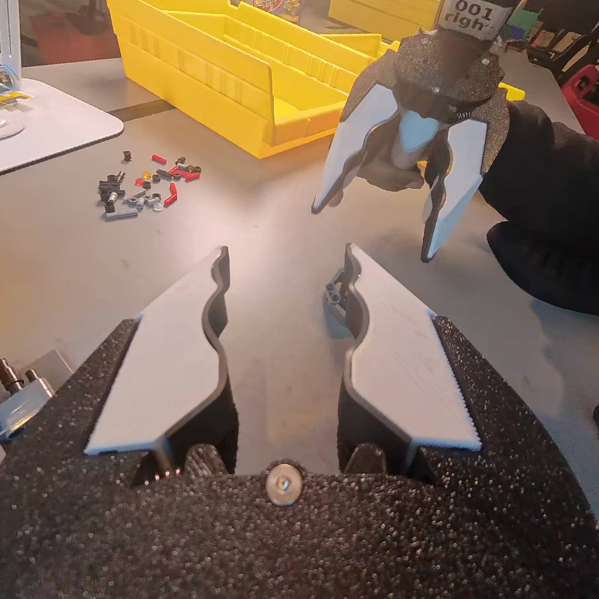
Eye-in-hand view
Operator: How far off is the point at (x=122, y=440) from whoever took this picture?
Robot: 6.3 cm
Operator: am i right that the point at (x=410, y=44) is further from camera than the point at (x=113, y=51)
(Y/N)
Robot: N
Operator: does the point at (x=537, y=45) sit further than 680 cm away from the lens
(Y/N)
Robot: N
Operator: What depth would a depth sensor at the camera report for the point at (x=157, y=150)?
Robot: 34.0 cm
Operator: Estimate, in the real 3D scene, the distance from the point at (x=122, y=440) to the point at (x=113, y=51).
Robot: 221.0 cm
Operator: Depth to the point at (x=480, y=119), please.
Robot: 20.9 cm
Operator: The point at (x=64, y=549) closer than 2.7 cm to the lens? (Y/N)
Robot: N
